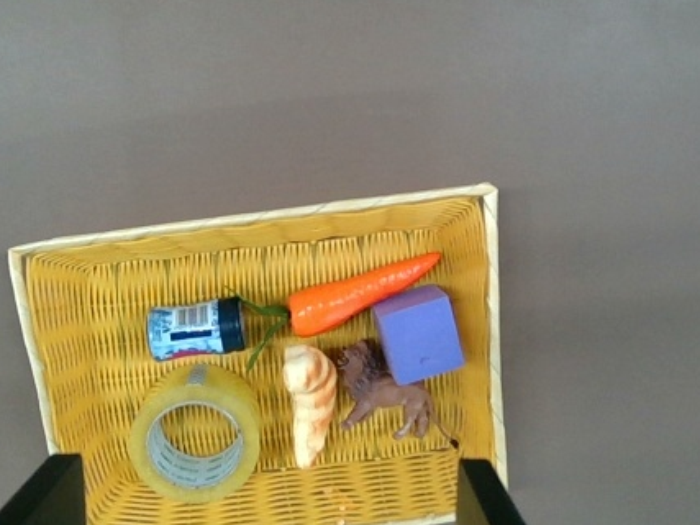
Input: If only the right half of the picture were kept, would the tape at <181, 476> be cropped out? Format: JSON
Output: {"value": "yes"}
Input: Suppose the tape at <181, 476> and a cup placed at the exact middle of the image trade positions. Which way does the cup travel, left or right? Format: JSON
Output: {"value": "left"}
